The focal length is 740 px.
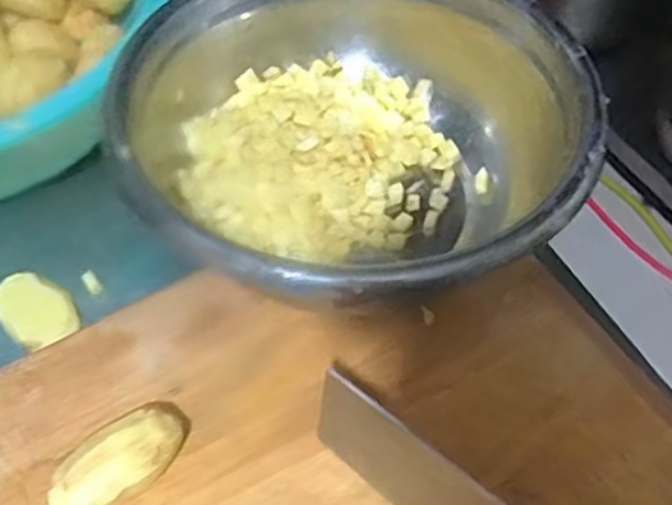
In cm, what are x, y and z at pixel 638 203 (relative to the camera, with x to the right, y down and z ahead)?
(64.3, -10.3, 156.6)

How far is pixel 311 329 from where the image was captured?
0.519 m

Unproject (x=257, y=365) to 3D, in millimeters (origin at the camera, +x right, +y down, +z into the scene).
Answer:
(-54, 78, 510)

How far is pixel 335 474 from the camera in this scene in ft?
1.530

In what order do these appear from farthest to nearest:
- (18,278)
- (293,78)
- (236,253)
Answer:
1. (293,78)
2. (18,278)
3. (236,253)

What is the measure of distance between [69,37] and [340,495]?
0.474 meters

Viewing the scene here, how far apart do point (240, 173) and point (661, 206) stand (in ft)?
3.977

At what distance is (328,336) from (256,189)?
126mm

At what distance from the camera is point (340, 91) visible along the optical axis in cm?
61.2

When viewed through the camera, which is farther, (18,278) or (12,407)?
(18,278)

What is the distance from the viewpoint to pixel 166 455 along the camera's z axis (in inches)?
17.56

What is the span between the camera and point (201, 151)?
571 millimetres

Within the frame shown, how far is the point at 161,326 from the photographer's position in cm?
52.9

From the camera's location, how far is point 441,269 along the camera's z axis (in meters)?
0.417

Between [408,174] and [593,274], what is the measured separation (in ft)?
3.700

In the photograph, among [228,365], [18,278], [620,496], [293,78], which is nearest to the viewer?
[620,496]

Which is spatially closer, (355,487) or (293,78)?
(355,487)

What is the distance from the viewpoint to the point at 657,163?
146.9cm

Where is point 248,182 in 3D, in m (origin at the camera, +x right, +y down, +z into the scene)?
(-0.066, -0.053, 0.558)

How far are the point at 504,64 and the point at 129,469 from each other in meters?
0.397

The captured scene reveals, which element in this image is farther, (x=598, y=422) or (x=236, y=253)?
(x=598, y=422)

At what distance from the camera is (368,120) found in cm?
61.1

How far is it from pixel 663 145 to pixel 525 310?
3.571ft
